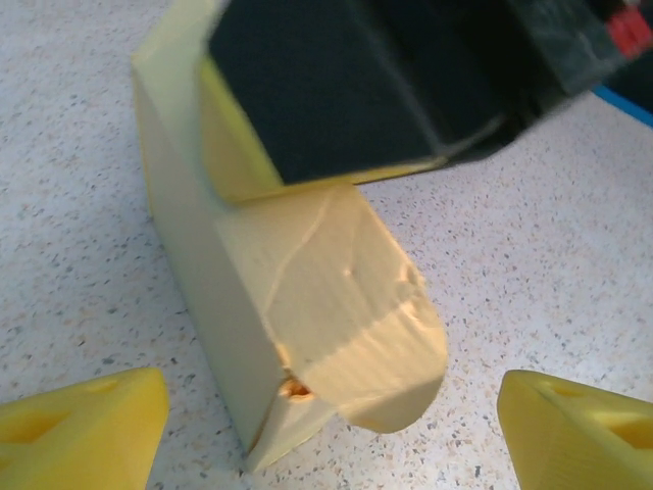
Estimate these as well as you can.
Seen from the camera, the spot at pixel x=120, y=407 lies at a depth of 0.075 meters.
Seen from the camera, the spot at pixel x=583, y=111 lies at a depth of 0.451 meters.
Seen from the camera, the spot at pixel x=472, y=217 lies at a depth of 0.301 meters.
